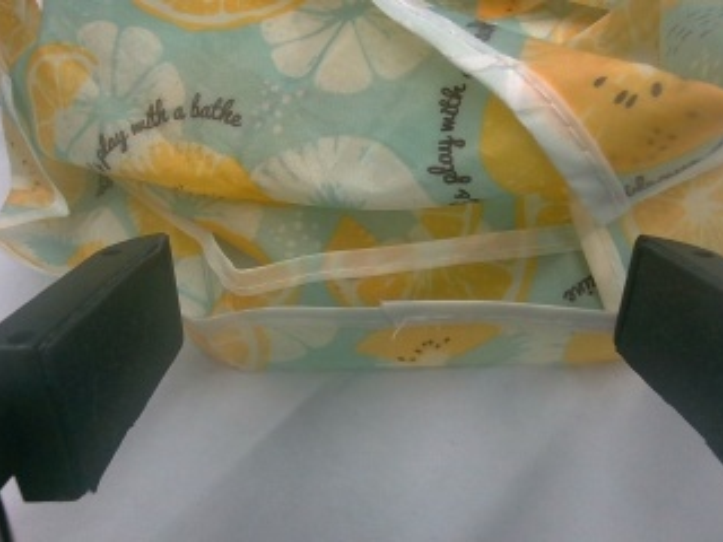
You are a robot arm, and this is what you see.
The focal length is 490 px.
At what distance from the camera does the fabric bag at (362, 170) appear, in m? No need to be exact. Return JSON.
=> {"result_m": 0.11}
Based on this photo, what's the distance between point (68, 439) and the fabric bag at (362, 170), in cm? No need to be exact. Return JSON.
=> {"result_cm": 7}
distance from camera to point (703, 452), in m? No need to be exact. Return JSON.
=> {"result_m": 0.11}
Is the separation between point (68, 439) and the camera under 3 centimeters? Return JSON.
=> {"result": false}
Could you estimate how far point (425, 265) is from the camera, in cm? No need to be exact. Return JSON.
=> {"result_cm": 13}
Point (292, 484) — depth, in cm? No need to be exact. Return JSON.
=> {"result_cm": 12}
